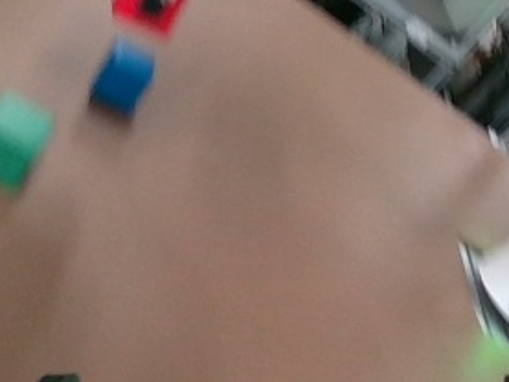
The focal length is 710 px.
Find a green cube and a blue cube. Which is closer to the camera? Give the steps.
Green cube: pixel (13, 131), depth: about 56.5 cm
Blue cube: pixel (127, 70), depth: about 73.9 cm
Depths: 56.5 < 73.9
Closer to the camera: green cube
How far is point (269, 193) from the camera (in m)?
0.831
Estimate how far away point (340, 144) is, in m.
1.077
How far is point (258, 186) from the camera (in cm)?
82.6
